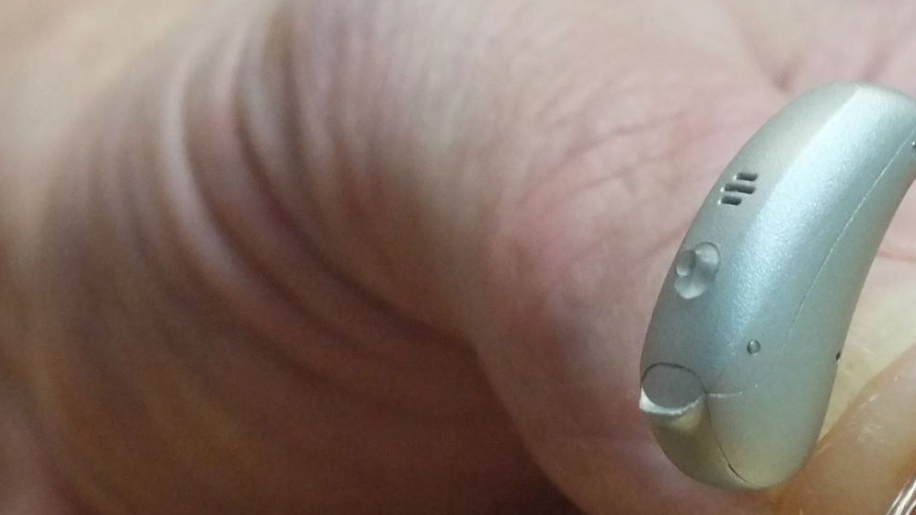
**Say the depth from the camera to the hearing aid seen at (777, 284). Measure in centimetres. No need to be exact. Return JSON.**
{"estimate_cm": 17}

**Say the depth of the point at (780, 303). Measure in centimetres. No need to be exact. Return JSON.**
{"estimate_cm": 17}

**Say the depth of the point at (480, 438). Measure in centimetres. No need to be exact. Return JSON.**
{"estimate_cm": 26}

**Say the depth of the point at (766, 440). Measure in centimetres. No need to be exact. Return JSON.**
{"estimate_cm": 17}

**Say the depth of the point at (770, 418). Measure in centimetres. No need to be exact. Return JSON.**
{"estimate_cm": 17}

